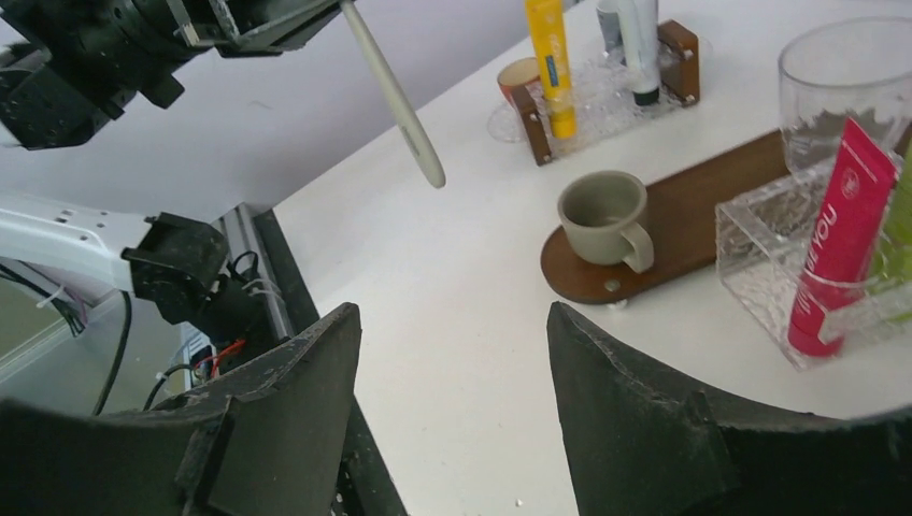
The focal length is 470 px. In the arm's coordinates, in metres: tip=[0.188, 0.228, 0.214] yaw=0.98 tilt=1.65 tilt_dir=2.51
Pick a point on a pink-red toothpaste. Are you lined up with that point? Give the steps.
Pink-red toothpaste: pixel (863, 180)
Spot straight below the gripper: (589, 501)
Offset right in the picture ~ 0.171 m
Offset up in the picture ~ 0.081 m
Picture right, in the arm's axes = (cos(yaw), sin(yaw)) = (cos(0.98), sin(0.98)) = (0.557, 0.830)
Picture up, in the arm's axes = (-sin(yaw), cos(yaw)) = (-0.830, 0.557)
Move = offset right * picture right + offset up * picture up = 0.171 * (0.557, 0.830) + 0.081 * (-0.830, 0.557) = (0.028, 0.187) m
Target = tip + move = (0.188, 0.228) + (0.028, 0.187) = (0.216, 0.415) m
Distance to move = sqrt(0.028**2 + 0.187**2) = 0.189 m
Lined up (within 0.02 m)? 0.189 >= 0.02, so no
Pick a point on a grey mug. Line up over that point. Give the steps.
Grey mug: pixel (602, 199)
Spot straight below the gripper: (589, 501)
Offset right in the picture ~ 0.064 m
Offset up in the picture ~ 0.208 m
Picture right, in the arm's axes = (cos(yaw), sin(yaw)) = (cos(0.98), sin(0.98)) = (0.557, 0.830)
Picture up, in the arm's axes = (-sin(yaw), cos(yaw)) = (-0.830, 0.557)
Move = offset right * picture right + offset up * picture up = 0.064 * (0.557, 0.830) + 0.208 * (-0.830, 0.557) = (-0.137, 0.169) m
Target = tip + move = (0.188, 0.228) + (-0.137, 0.169) = (0.051, 0.397) m
Distance to move = sqrt((-0.137)**2 + 0.169**2) = 0.218 m
Lined up before moving (within 0.02 m)? 0.218 >= 0.02, so no
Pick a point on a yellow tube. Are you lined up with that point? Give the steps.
Yellow tube: pixel (561, 131)
Spot straight below the gripper: (589, 501)
Offset right in the picture ~ 0.048 m (as if seen from straight overhead; perspective puts the point's pixel left of the landing spot)
Offset up in the picture ~ 0.377 m
Picture right, in the arm's axes = (cos(yaw), sin(yaw)) = (cos(0.98), sin(0.98)) = (0.557, 0.830)
Picture up, in the arm's axes = (-sin(yaw), cos(yaw)) = (-0.830, 0.557)
Move = offset right * picture right + offset up * picture up = 0.048 * (0.557, 0.830) + 0.377 * (-0.830, 0.557) = (-0.286, 0.250) m
Target = tip + move = (0.188, 0.228) + (-0.286, 0.250) = (-0.098, 0.478) m
Distance to move = sqrt((-0.286)**2 + 0.250**2) = 0.380 m
Lined up (within 0.02 m)? 0.380 >= 0.02, so no
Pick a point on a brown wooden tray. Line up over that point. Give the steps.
Brown wooden tray: pixel (685, 196)
Spot straight below the gripper: (589, 501)
Offset right in the picture ~ 0.130 m
Offset up in the picture ~ 0.219 m
Picture right, in the arm's axes = (cos(yaw), sin(yaw)) = (cos(0.98), sin(0.98)) = (0.557, 0.830)
Picture up, in the arm's axes = (-sin(yaw), cos(yaw)) = (-0.830, 0.557)
Move = offset right * picture right + offset up * picture up = 0.130 * (0.557, 0.830) + 0.219 * (-0.830, 0.557) = (-0.109, 0.230) m
Target = tip + move = (0.188, 0.228) + (-0.109, 0.230) = (0.079, 0.458) m
Distance to move = sqrt((-0.109)**2 + 0.230**2) = 0.255 m
Lined up before moving (within 0.02 m)? 0.255 >= 0.02, so no
